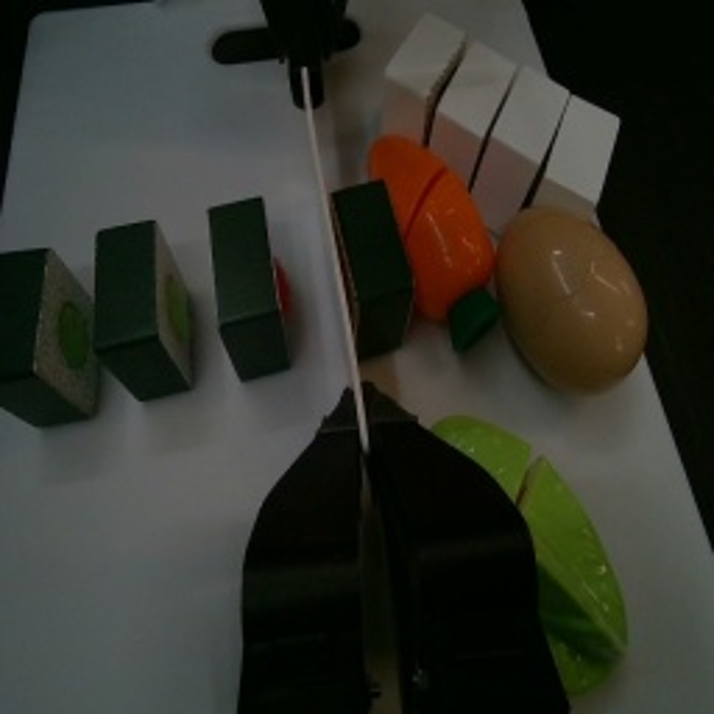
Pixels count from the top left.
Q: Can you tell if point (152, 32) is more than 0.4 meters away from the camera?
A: no
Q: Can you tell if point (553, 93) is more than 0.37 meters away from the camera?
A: no
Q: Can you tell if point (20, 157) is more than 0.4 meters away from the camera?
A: no
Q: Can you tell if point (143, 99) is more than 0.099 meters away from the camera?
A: yes
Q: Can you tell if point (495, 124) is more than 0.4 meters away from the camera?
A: no
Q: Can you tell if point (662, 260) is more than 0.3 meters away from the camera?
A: no
